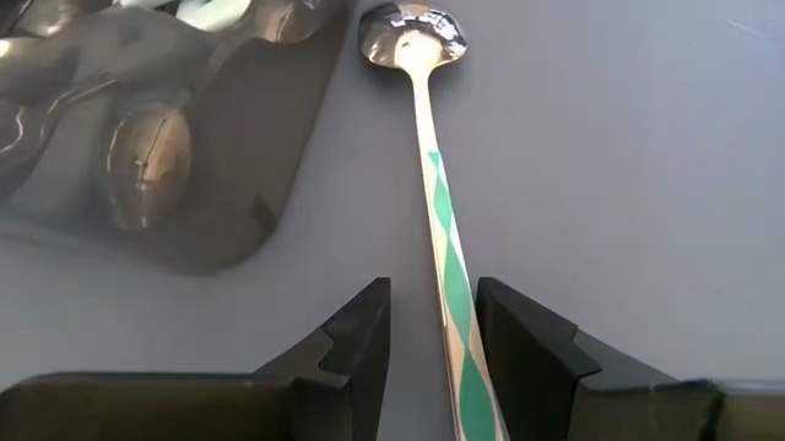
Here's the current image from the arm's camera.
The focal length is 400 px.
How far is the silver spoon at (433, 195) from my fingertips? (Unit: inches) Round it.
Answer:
My estimate: 1 inch.
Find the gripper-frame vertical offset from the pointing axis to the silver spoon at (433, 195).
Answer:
Shift 2.6 cm up.
